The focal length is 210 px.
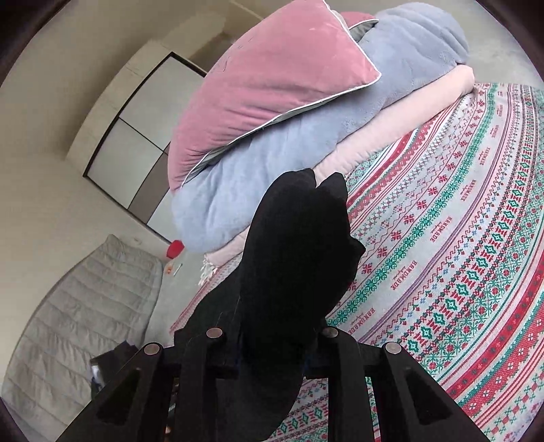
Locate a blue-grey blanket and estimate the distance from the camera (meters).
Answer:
[306, 146], 0.399 meters

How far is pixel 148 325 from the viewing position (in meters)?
0.949

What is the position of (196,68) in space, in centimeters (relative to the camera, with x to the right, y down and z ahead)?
(-76.7, -167.5, 147.6)

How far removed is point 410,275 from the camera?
0.212m

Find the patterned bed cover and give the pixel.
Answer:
[459, 255]

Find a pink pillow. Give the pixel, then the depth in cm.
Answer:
[272, 78], 30.5 cm

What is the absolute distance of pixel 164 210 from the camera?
2.035m

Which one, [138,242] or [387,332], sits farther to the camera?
[138,242]

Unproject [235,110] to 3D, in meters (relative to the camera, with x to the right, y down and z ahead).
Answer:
(-0.082, -0.269, 0.382)

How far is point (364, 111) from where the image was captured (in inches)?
12.45

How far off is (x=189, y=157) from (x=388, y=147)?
1.599 feet

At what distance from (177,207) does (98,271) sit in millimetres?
960

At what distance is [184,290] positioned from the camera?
2.878 feet

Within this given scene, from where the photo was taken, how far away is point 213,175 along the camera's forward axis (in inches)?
21.78

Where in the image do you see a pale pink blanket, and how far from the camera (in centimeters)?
(401, 116), 30.8 centimeters

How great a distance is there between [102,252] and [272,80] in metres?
1.516

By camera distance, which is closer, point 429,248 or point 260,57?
point 429,248

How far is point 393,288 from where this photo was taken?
223 mm

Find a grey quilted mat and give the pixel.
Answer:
(85, 323)

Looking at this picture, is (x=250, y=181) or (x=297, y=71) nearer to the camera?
(x=297, y=71)

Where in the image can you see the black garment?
(299,245)

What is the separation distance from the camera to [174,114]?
1.639m

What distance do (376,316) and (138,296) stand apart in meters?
1.290
